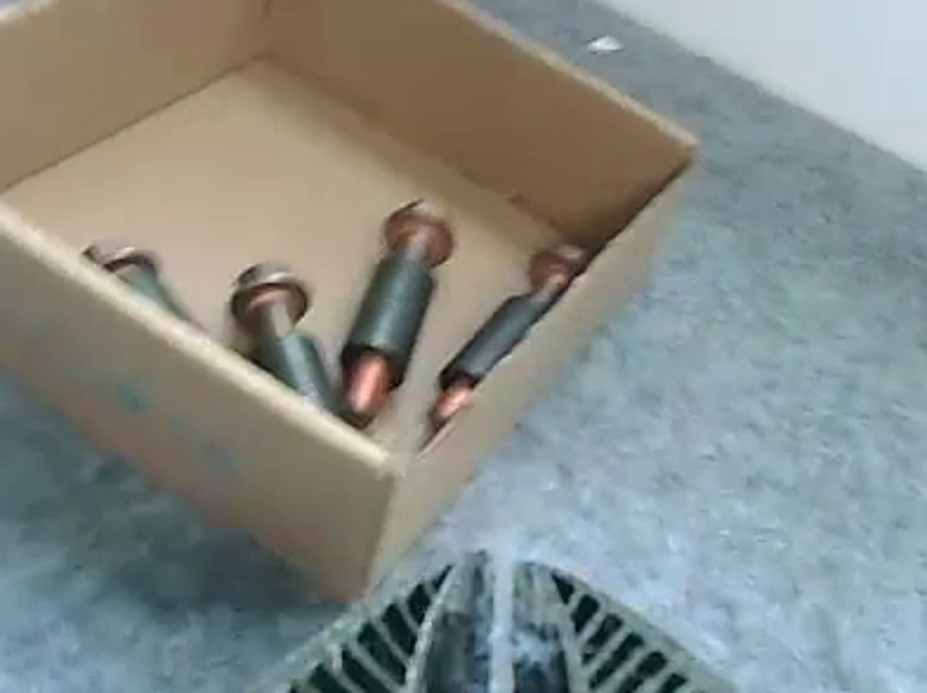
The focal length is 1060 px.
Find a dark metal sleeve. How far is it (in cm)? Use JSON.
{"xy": [399, 293], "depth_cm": 27.7}
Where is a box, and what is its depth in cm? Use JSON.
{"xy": [222, 104], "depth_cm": 33.0}
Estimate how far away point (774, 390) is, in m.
0.319
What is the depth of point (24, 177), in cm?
28.8
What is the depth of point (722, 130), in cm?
40.8
